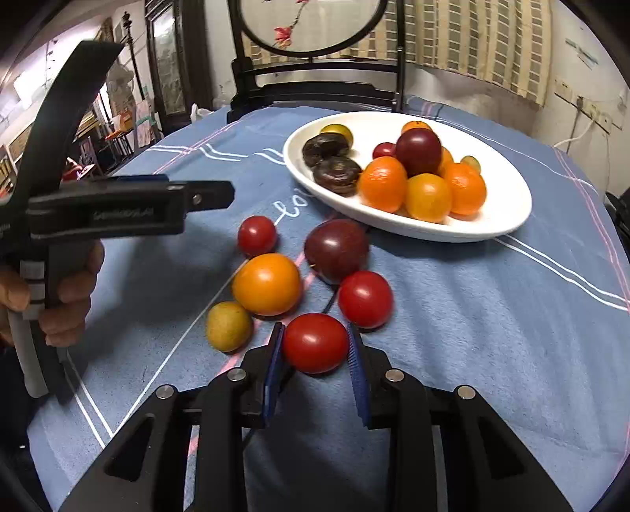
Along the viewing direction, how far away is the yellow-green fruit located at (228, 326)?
Around 11.8 cm
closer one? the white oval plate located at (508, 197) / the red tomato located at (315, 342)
The red tomato
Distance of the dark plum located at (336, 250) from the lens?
Around 12.9 cm
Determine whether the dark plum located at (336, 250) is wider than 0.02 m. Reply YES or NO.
YES
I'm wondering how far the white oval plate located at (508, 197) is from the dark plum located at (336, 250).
Around 19.4 cm
